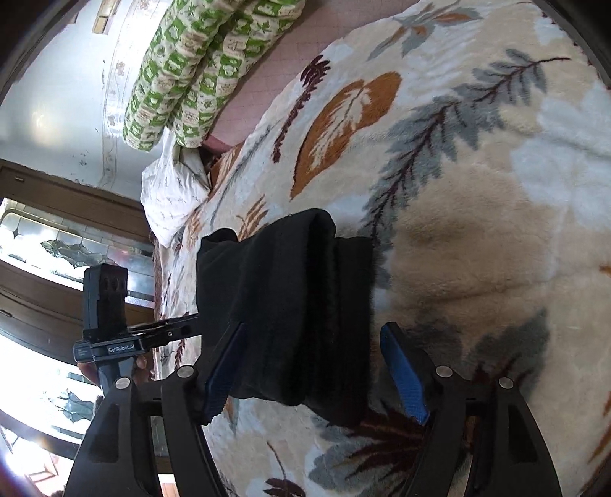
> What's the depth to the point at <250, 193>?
33.1 centimetres.
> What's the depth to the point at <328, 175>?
20.0 centimetres.
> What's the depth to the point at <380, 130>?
16.1 centimetres.
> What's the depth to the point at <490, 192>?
9.2 centimetres.
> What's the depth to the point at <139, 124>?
30.7 centimetres.
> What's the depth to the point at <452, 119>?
11.2 centimetres.
